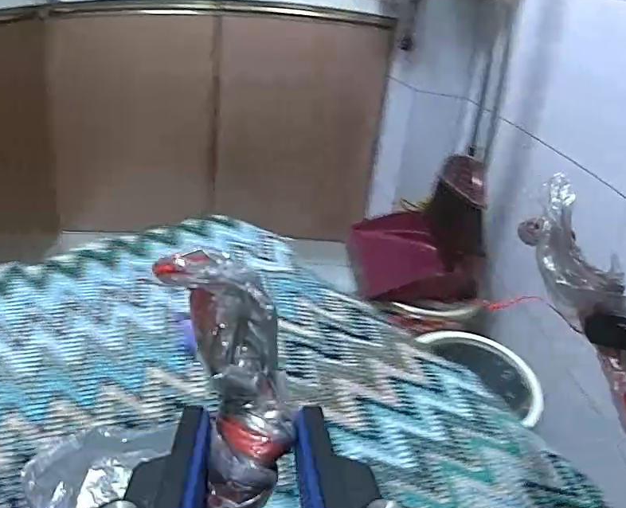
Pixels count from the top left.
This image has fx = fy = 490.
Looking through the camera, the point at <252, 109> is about 1231 mm away.
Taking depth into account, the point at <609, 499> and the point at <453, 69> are 942 mm apart.
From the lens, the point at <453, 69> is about 1070 mm away.
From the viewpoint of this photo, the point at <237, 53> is 1153 mm away.
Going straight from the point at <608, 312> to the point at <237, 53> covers 1116 mm.
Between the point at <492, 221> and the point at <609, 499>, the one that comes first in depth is the point at <609, 499>.
